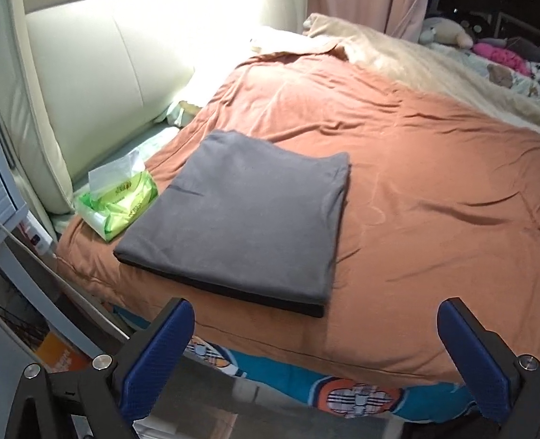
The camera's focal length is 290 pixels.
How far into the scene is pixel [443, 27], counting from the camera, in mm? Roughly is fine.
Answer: Seen from the camera, pixel [443, 27] lies at a depth of 1280mm.
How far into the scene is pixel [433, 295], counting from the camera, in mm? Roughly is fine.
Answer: Seen from the camera, pixel [433, 295] lies at a depth of 363mm.
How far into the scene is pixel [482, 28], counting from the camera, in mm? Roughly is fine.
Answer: Seen from the camera, pixel [482, 28] lies at a depth of 1492mm.
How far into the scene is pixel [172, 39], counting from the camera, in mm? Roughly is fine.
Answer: Seen from the camera, pixel [172, 39] lies at a depth of 706mm.
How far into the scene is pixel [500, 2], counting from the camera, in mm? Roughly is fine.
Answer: Seen from the camera, pixel [500, 2] lies at a depth of 1398mm.
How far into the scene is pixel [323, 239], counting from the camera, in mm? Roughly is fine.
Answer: Seen from the camera, pixel [323, 239] lies at a depth of 384mm.
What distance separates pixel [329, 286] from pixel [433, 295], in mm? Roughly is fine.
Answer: The vector from pixel [329, 286] to pixel [433, 295] has a length of 169mm.
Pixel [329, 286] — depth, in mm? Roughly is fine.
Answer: Along the camera's viewing axis, pixel [329, 286] is 331mm out.
